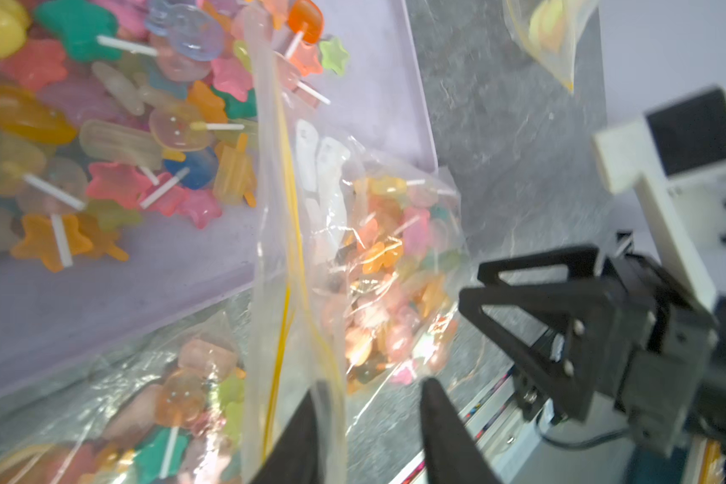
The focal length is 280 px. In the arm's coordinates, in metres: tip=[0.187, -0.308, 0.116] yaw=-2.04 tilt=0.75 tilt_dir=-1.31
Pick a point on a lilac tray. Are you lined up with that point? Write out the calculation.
Lilac tray: at (38, 318)
Spot straight below the gripper: (279, 325)
Gap right in the picture ≈ -0.101 m
Gap up in the picture ≈ 0.020 m
Picture right, in the arm's axes = (cos(yaw), sin(yaw)) = (cos(-2.04), sin(-2.04)) = (-0.452, -0.892)
Picture up, in the arm's axes = (-sin(yaw), cos(yaw)) = (0.892, -0.452)
Move = gap right * picture right + gap up * picture up = -0.101 * (-0.452, -0.892) + 0.020 * (0.892, -0.452) = (0.063, 0.081) m
Target = tip + move = (0.187, -0.308) + (0.063, 0.081) = (0.250, -0.227) m
Length of the move = sqrt(0.063^2 + 0.081^2) = 0.103 m
Lined up (within 0.02 m)? 0.103 >= 0.02, so no
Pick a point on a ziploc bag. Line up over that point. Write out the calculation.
Ziploc bag: at (547, 12)
Spot straight below the gripper: (279, 325)
Gap right in the picture ≈ 0.235 m
Gap up in the picture ≈ 0.246 m
Picture right, in the arm's axes = (cos(yaw), sin(yaw)) = (cos(-2.04), sin(-2.04)) = (-0.452, -0.892)
Picture up, in the arm's axes = (-sin(yaw), cos(yaw)) = (0.892, -0.452)
Move = gap right * picture right + gap up * picture up = 0.235 * (-0.452, -0.892) + 0.246 * (0.892, -0.452) = (0.113, -0.321) m
Target = tip + move = (0.187, -0.308) + (0.113, -0.321) = (0.300, -0.629) m
Length of the move = sqrt(0.113^2 + (-0.321)^2) = 0.340 m
Lined up to begin with (within 0.02 m)? 0.340 >= 0.02, so no
